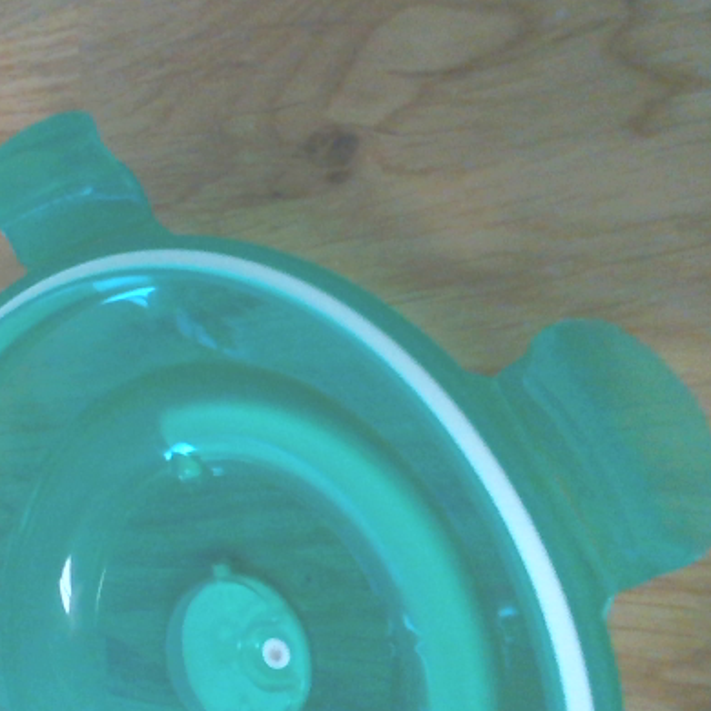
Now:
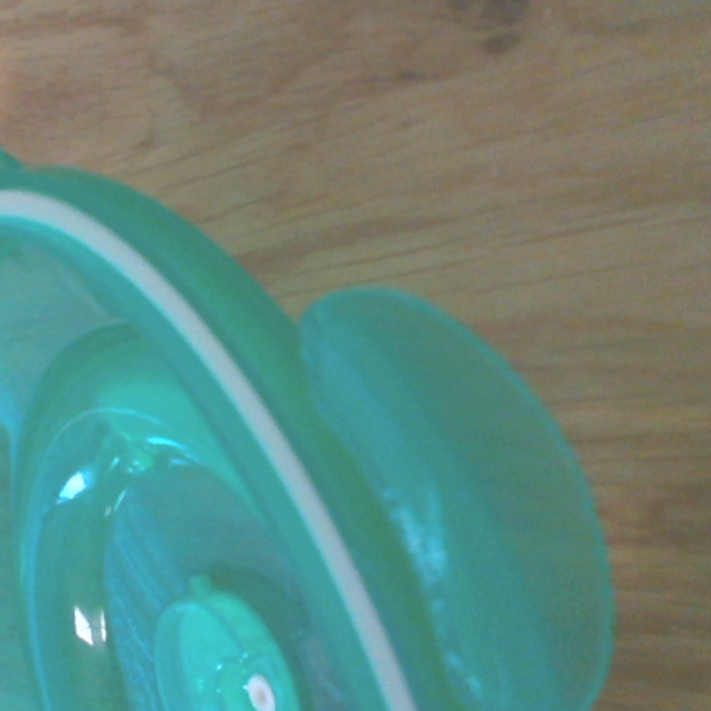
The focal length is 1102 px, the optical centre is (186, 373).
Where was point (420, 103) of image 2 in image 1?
[285, 213]
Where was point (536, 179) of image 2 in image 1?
[363, 268]
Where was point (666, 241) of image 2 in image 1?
[444, 311]
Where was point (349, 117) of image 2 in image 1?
[236, 221]
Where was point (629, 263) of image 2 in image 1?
[422, 325]
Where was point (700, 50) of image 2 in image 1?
[461, 188]
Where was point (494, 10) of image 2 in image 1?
[334, 154]
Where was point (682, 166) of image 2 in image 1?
[452, 263]
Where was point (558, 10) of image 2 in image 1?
[374, 157]
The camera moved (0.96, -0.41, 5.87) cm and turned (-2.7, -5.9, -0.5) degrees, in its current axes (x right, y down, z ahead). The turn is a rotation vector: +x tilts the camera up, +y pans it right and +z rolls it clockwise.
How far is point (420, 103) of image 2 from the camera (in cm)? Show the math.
Same point in image 1: (285, 213)
Lens distortion: small
With the camera's turn undone = (285, 213) rotated by (2.7, 5.9, 0.5) degrees = (404, 158)
Disparity in y = 158 - 103 = 55 px
Pixels from centre = 158 - 373 = -215 px
Depth = (focal length * move down - pixels from centre * move ahead) / disparity = (1102 * (-0.41) - (-215) * 5.87) / 55 = (-451.82 - (-1262.05)) / 55 = 810.23 / 55 = 14.7 cm
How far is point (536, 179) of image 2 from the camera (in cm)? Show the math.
Same point in image 1: (363, 268)
Lens distortion: small
With the camera's turn undone = (363, 268) rotated by (2.7, 5.9, 0.5) degrees = (484, 214)
Disparity in x = 484 - 536 = -52 px
Pixels from centre = 484 - 186 = 298 px
Depth = (focal length * move right - pixels from centre * move ahead) / disparity = (1102 * 0.96 - 298 * 5.87) / (-52) = (1057.92 - 1749.26) / (-52) = -691.34 / (-52) = 13.3 cm
